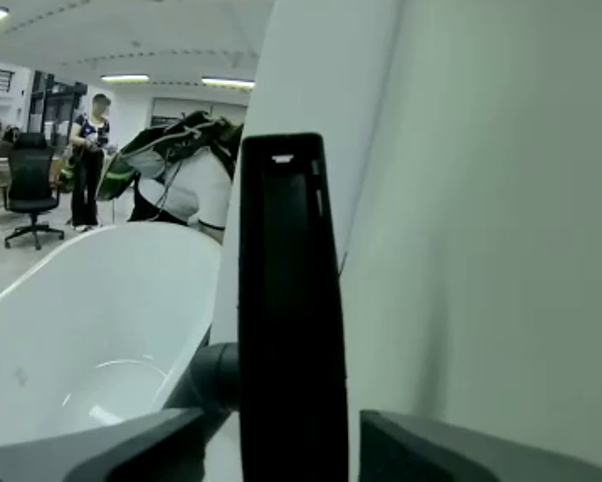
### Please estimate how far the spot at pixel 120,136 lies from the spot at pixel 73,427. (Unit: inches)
~226.3 inches.

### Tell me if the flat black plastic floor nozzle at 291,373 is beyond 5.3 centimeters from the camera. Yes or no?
Yes.

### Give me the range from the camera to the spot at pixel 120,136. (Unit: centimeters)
~447.2 centimeters.

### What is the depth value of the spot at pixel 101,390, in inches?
~25.1 inches.

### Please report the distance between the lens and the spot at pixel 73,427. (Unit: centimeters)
~47.4 centimeters.

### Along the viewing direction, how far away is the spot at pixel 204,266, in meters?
~0.922 meters.

